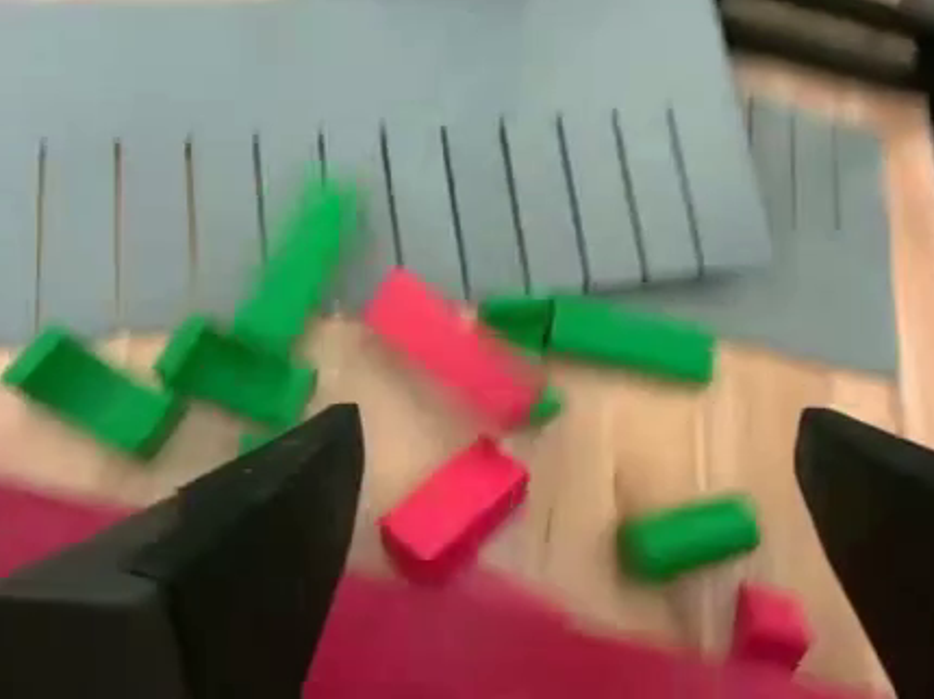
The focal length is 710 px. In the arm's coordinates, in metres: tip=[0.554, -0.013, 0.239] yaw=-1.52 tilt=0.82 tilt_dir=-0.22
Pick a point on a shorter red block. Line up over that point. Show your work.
Shorter red block: pixel (442, 522)
Where the gripper would land: (413, 560)
Gap right in the image: about 0.012 m
Gap up in the image: about 0.015 m
Image right, in the arm's axes = (cos(yaw), sin(yaw)) = (cos(-1.52), sin(-1.52)) = (0.051, -0.999)
Image up, in the arm's axes = (-sin(yaw), cos(yaw)) = (0.999, 0.051)
Move = gap right * image right + gap up * image up = 0.012 * (0.051, -0.999) + 0.015 * (0.999, 0.051) = (0.016, -0.011) m
New position = tip + move = (0.554, -0.013) + (0.016, -0.011) = (0.570, -0.024) m
Distance to move = sqrt(0.016^2 + (-0.011)^2) = 0.019 m
Lined up already (within 0.02 m)? 0.019 < 0.02, so yes
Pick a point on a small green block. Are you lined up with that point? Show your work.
Small green block: pixel (607, 333)
Where the gripper would land: (413, 560)
Gap right in the image: about 0.093 m
Gap up in the image: about 0.113 m
Image right, in the arm's axes = (cos(yaw), sin(yaw)) = (cos(-1.52), sin(-1.52)) = (0.051, -0.999)
Image up, in the arm's axes = (-sin(yaw), cos(yaw)) = (0.999, 0.051)
Move = gap right * image right + gap up * image up = 0.093 * (0.051, -0.999) + 0.113 * (0.999, 0.051) = (0.118, -0.087) m
New position = tip + move = (0.554, -0.013) + (0.118, -0.087) = (0.672, -0.100) m
Distance to move = sqrt(0.118^2 + (-0.087)^2) = 0.147 m
Lined up (within 0.02 m)? 0.147 >= 0.02, so no
